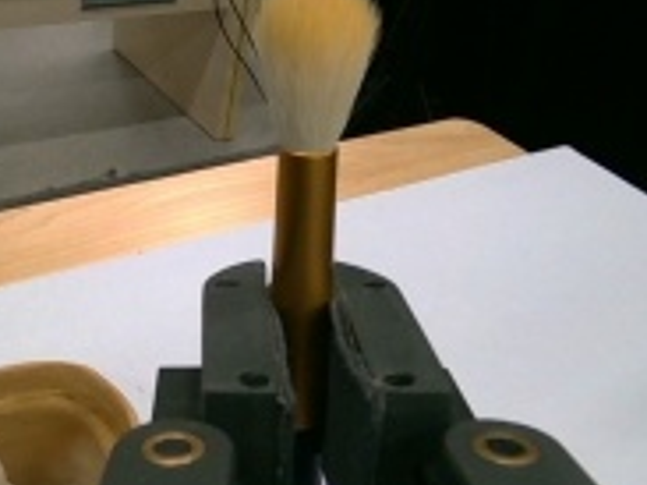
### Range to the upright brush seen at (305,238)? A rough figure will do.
From the viewpoint of this photo, the upright brush seen at (305,238) is 4 in away.

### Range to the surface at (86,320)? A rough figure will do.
From the viewpoint of this photo, the surface at (86,320) is 15 in away.

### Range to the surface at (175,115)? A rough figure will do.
From the viewpoint of this photo, the surface at (175,115) is 75 in away.

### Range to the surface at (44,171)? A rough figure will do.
From the viewpoint of this photo, the surface at (44,171) is 62 in away.

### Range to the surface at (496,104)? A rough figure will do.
From the viewpoint of this photo, the surface at (496,104) is 61 in away.

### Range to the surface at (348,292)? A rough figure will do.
From the viewpoint of this photo, the surface at (348,292) is 4 in away.

